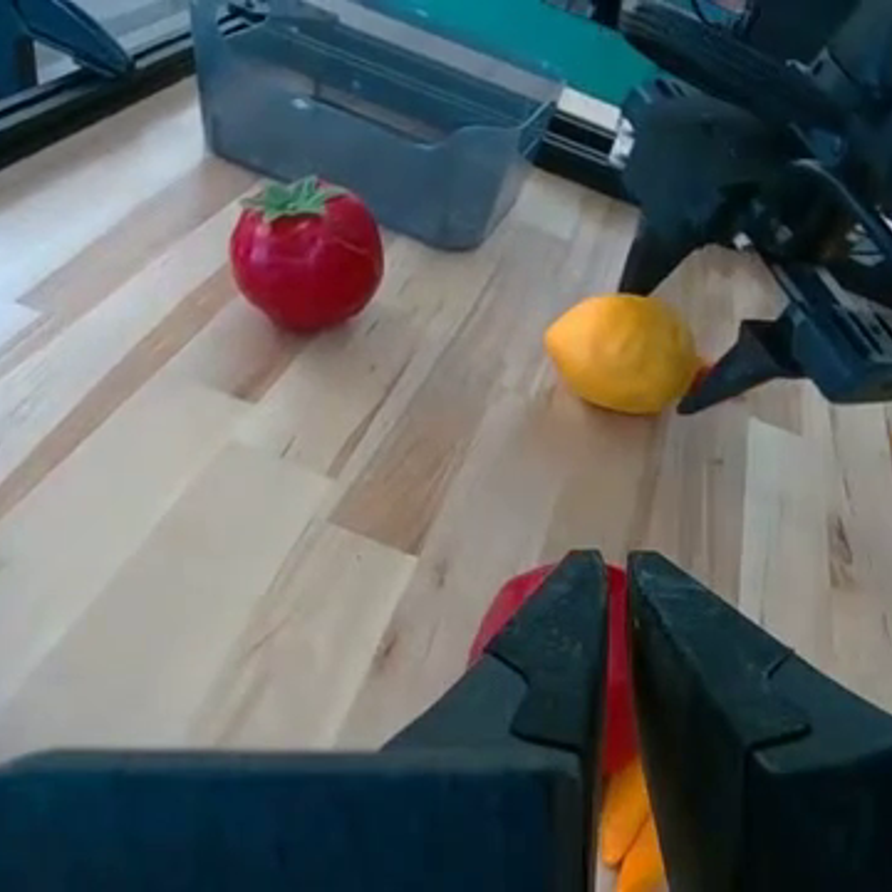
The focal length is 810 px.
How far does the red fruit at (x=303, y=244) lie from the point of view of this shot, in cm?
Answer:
34.4 cm, roughly.
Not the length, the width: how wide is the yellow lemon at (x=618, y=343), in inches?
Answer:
Approximately 2.8 in.
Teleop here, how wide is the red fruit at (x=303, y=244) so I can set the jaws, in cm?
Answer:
Around 6.5 cm across.
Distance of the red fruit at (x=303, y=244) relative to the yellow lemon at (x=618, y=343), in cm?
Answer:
About 14.6 cm apart.
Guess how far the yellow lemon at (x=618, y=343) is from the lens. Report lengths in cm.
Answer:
37.5 cm.
